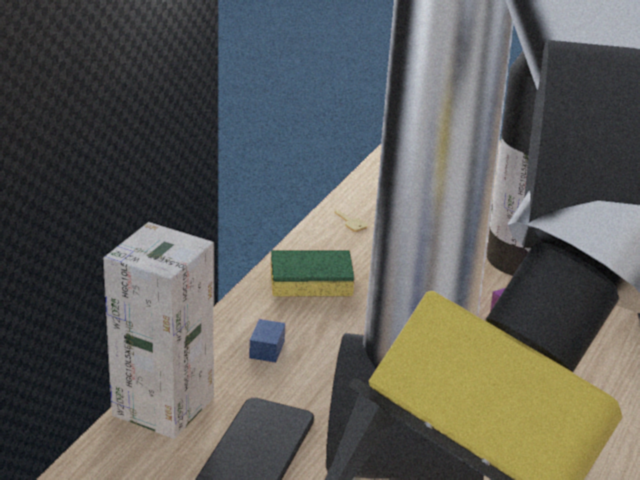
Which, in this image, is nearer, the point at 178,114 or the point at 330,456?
the point at 330,456

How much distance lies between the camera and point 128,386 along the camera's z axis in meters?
1.209

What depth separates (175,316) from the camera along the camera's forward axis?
45.18 inches

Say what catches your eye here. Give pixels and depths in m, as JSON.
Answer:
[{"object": "key", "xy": [352, 223], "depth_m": 1.559}, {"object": "box", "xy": [160, 328], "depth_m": 1.155}]

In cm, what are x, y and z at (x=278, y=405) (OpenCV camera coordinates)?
(-4.0, 15.9, 125.0)

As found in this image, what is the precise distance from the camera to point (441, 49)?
883 mm

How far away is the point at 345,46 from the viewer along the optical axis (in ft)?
12.562

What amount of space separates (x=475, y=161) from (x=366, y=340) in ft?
0.548

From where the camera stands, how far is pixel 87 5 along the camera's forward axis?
5.215 ft

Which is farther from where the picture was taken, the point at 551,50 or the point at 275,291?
the point at 275,291

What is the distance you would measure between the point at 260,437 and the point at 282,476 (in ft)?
0.176

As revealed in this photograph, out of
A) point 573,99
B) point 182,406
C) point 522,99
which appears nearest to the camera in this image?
point 573,99

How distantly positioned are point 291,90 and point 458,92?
2683 millimetres

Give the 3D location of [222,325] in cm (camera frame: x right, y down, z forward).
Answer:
(-10.3, 9.0, 137.4)

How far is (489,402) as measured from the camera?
2.090ft

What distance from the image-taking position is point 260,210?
2.986 m

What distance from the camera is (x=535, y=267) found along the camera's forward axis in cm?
65.3

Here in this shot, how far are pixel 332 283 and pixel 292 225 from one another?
1.519 metres
